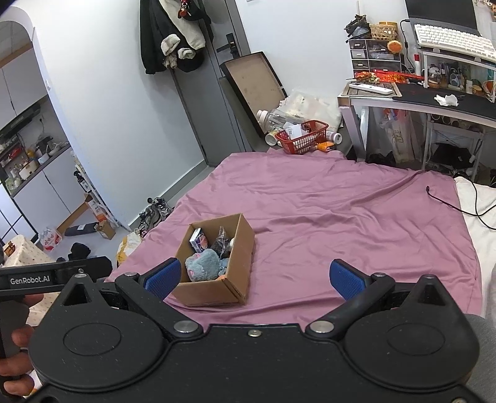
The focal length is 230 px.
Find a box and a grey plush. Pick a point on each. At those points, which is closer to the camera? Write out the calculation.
Box: pixel (229, 287), depth ~ 39.9 cm
Grey plush: pixel (202, 265), depth ~ 47.4 cm
Compare the depths: 39.9 < 47.4
Answer: box
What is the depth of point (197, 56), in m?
1.226
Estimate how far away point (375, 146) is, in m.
1.066
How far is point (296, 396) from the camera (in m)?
0.034
